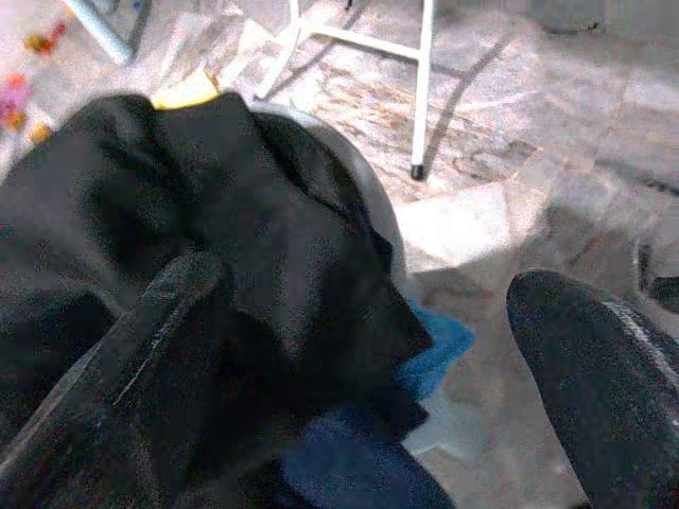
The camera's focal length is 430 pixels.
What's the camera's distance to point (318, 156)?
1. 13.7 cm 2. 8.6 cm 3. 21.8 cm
3. 21.8 cm
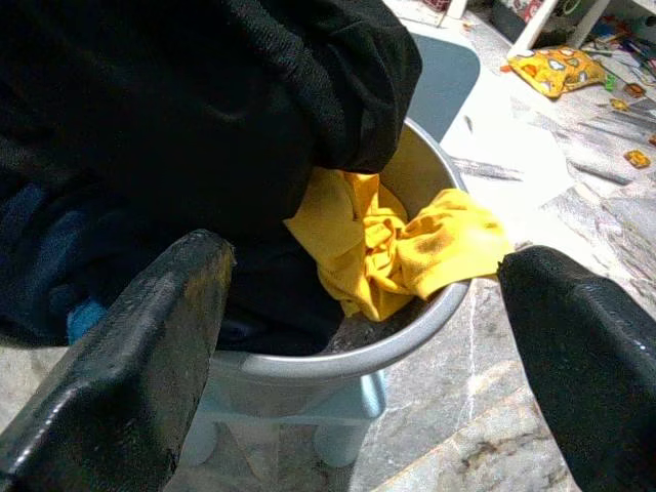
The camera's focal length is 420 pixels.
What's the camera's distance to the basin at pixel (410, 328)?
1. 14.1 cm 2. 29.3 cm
2. 29.3 cm
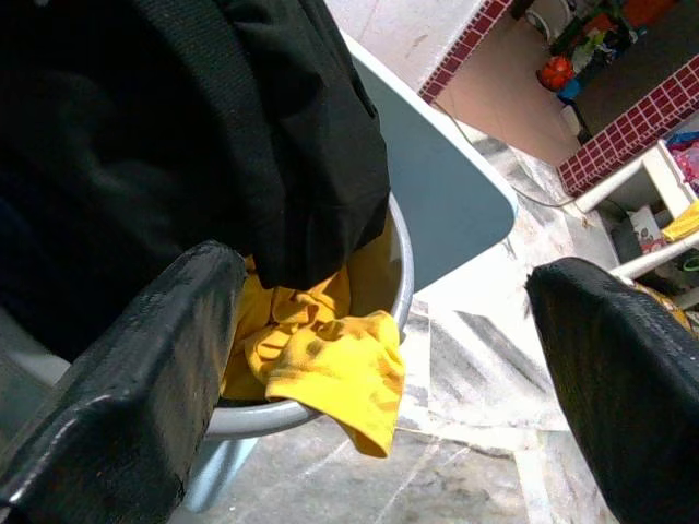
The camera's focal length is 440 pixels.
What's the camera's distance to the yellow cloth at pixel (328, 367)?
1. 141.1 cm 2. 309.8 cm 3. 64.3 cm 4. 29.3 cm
4. 29.3 cm
